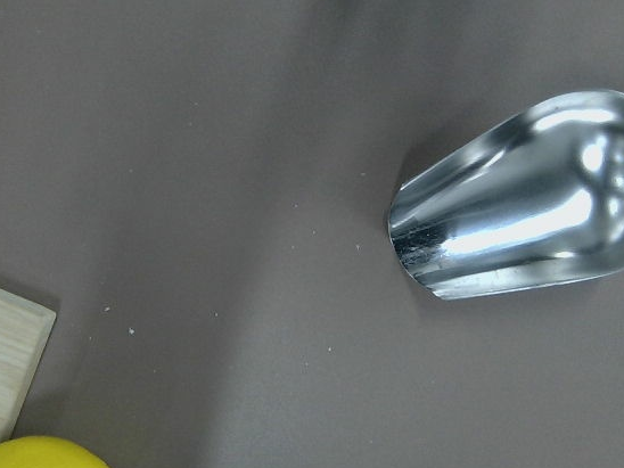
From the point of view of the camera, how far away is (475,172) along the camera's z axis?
11.74 inches

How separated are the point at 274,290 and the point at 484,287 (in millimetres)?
121

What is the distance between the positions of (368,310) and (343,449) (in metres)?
0.086

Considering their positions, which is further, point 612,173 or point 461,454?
point 461,454

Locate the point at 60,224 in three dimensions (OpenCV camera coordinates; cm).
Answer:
(-14.9, -0.5, 30.9)

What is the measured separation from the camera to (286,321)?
0.314 meters

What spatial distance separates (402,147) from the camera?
310 mm

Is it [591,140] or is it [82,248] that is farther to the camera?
[82,248]

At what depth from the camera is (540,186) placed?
0.962 ft

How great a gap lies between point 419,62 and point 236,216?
0.140m

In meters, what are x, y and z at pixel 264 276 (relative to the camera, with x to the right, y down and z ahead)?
(-0.028, 0.025, 0.312)

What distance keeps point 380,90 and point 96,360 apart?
9.17 inches

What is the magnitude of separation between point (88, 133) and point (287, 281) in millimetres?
146

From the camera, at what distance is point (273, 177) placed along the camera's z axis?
0.310 m

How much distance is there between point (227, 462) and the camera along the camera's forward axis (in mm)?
317

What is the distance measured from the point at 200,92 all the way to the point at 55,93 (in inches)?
3.37

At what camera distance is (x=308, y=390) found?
1.036ft

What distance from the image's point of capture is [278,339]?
1.031 feet

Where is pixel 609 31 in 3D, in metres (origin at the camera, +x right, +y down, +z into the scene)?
(0.173, -0.118, 0.309)

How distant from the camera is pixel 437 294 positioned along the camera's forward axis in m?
0.307

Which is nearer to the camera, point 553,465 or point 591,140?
point 591,140
